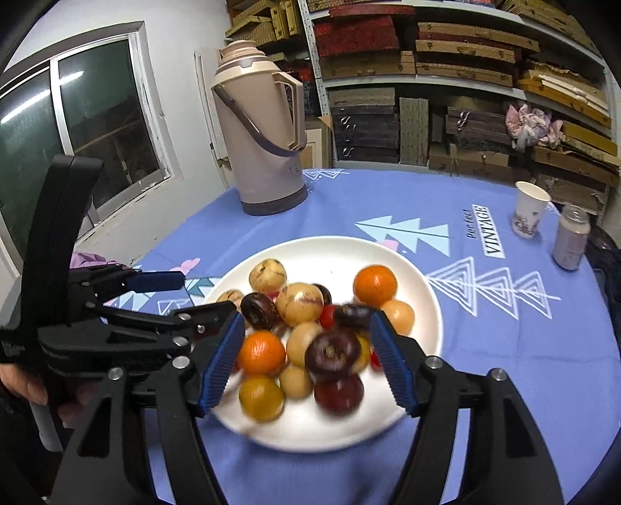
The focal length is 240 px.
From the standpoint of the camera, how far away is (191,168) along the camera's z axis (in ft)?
4.291

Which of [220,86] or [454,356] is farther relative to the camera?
[220,86]

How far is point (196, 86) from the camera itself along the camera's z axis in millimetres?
1122

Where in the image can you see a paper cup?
[529,209]

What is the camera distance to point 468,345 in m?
0.192

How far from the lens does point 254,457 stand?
14.7 cm

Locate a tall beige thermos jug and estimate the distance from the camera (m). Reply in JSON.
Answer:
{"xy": [264, 128], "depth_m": 0.397}

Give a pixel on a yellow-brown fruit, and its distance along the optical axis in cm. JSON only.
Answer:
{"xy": [299, 303], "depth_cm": 21.3}

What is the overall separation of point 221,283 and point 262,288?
62 millimetres

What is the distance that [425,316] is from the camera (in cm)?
20.7

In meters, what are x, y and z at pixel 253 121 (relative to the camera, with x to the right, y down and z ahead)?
(-0.098, -0.249, 0.383)

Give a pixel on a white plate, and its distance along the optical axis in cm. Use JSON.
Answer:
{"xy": [342, 248], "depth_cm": 31.3}

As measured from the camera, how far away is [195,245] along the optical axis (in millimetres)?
451

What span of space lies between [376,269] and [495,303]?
164mm

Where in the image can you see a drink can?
(571,237)

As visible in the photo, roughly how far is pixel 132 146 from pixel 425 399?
5.278 feet

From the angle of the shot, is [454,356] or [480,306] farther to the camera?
[480,306]

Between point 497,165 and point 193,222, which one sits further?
point 497,165

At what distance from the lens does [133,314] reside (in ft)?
0.346

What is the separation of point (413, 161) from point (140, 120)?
1648 mm

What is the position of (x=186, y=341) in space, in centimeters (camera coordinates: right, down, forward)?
(-5.9, 4.2, 10.1)

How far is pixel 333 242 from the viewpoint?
12.50 inches
